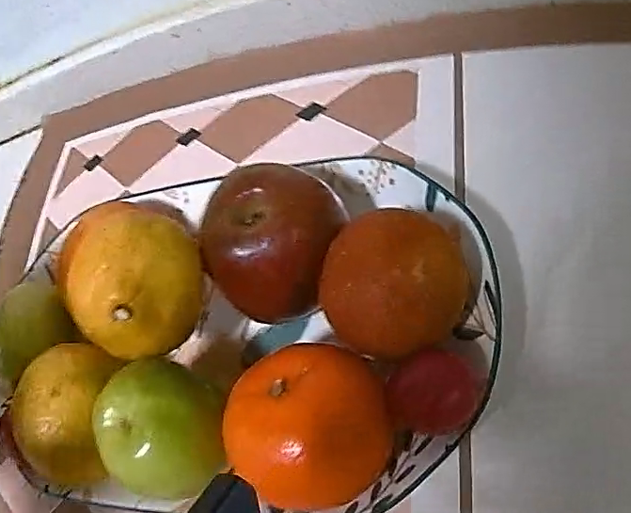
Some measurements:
camera-to-spot at pixel [432, 22] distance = 32.9cm
nearer to lens (the spot at pixel [598, 208] / the spot at pixel [119, 196]) = The spot at pixel [598, 208]
range to the spot at pixel [142, 277] = 20.7cm
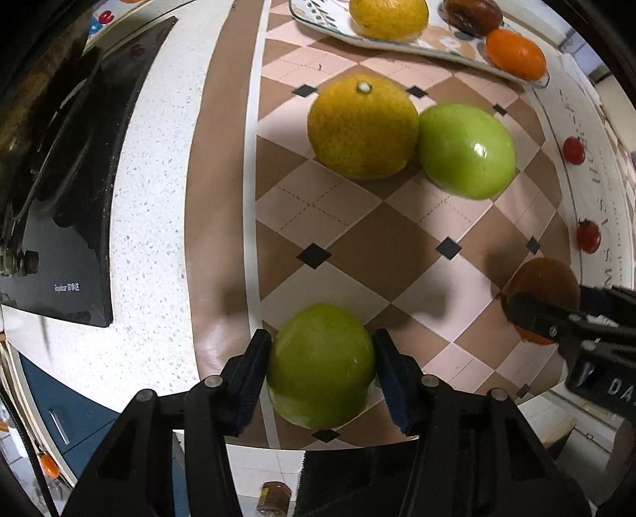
camera-to-spot at pixel [194, 323] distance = 14.8cm
nearer to lens (the spot at pixel [393, 378] / the spot at pixel [501, 259]) = The spot at pixel [393, 378]
range to the spot at pixel [136, 295] = 15.1cm
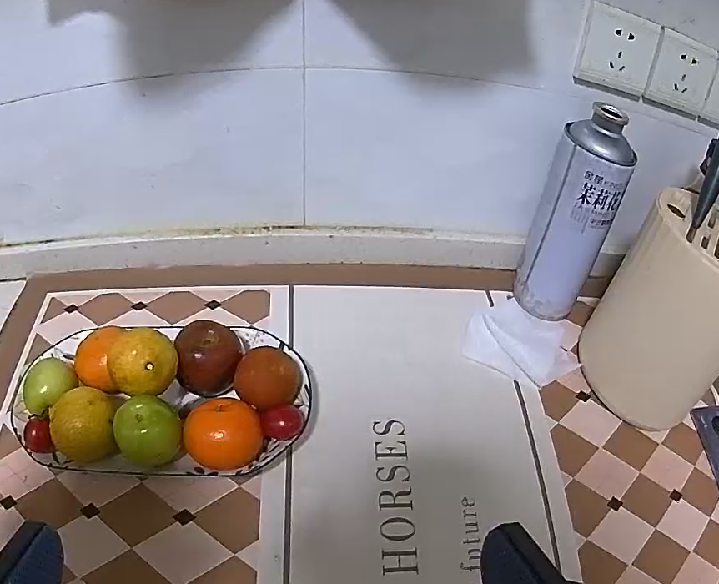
camera-to-spot at pixel [427, 178] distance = 54.7cm
nearer to lens (the spot at pixel [282, 270] / the spot at pixel [163, 3]) = The spot at pixel [163, 3]
range to the spot at pixel [399, 295] = 57.6cm
